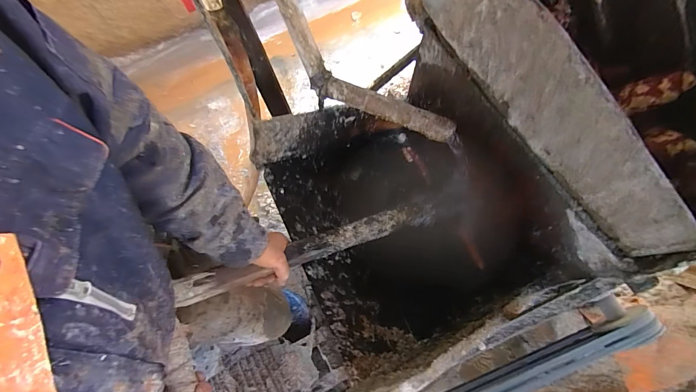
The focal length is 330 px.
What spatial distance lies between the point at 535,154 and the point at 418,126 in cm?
18.3

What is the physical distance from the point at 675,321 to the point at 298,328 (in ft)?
3.891

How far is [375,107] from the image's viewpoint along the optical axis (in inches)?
22.28

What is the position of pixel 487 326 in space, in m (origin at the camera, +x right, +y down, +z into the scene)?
(0.215, 0.201, 0.512)

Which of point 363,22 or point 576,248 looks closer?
point 576,248

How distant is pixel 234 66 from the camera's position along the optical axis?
0.721 meters

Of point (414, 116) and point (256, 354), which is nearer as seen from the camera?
point (414, 116)

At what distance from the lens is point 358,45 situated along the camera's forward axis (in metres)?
1.908

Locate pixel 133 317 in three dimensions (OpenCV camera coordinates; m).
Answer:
(-0.209, 0.119, 0.324)

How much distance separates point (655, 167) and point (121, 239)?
1.850 feet

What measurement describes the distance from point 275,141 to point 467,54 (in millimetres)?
384

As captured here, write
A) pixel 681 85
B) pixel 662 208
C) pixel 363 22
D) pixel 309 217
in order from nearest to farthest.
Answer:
pixel 662 208
pixel 681 85
pixel 309 217
pixel 363 22

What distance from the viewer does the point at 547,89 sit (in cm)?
44.7

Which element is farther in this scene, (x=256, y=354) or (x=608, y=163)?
(x=256, y=354)

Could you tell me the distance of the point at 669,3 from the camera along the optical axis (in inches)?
18.21

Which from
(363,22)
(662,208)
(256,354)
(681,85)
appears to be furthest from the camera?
(363,22)

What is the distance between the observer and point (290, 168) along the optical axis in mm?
749

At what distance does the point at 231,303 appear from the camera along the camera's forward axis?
0.642m

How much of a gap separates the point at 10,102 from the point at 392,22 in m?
1.952

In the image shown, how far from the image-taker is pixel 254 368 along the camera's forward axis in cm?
89.1

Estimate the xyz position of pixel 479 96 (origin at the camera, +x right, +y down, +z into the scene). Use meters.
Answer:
(0.222, -0.167, 0.561)

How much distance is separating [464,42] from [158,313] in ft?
1.920

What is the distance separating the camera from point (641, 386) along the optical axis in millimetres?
1011
